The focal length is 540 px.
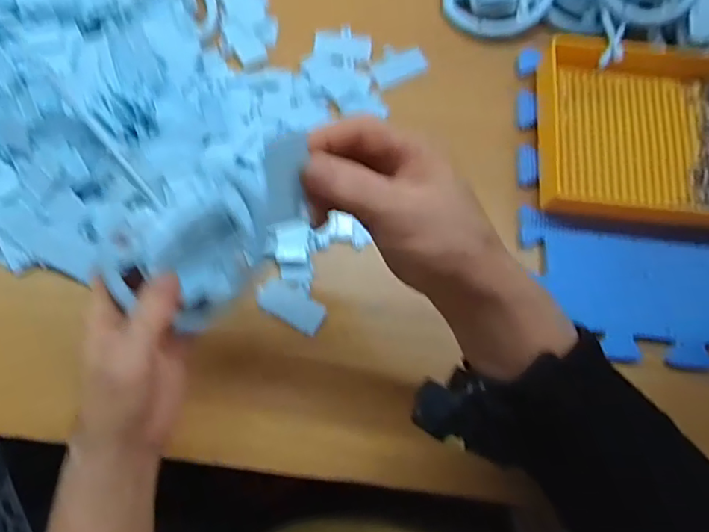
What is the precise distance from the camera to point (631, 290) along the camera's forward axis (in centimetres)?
48.8

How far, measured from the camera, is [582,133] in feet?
1.67

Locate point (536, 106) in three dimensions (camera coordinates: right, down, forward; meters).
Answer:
(0.155, -0.140, 0.514)

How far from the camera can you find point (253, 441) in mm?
391

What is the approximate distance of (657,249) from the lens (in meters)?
0.48

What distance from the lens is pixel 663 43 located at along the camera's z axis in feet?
1.81

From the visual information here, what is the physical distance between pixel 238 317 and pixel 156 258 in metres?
0.14

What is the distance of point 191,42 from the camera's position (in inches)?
17.95

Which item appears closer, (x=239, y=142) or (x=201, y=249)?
(x=201, y=249)

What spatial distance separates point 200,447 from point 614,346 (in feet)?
1.10

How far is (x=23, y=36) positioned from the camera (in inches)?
16.47

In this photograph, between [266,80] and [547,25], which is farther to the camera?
[547,25]

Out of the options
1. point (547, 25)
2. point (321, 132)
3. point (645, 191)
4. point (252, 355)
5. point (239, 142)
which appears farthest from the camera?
point (547, 25)

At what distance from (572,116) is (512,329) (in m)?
0.28

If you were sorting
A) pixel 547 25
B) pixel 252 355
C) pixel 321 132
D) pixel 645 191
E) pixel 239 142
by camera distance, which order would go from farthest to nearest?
pixel 547 25 → pixel 645 191 → pixel 239 142 → pixel 252 355 → pixel 321 132

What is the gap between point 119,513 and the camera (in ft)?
0.94

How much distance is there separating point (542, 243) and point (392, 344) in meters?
0.16

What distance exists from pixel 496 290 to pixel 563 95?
0.29 m

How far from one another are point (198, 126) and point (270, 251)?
121 millimetres

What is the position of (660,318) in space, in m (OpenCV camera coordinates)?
(0.244, 0.044, 0.487)

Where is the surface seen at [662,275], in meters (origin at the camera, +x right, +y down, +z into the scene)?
(0.244, 0.009, 0.486)

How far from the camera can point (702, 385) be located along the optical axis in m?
0.48

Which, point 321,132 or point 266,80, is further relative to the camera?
point 266,80
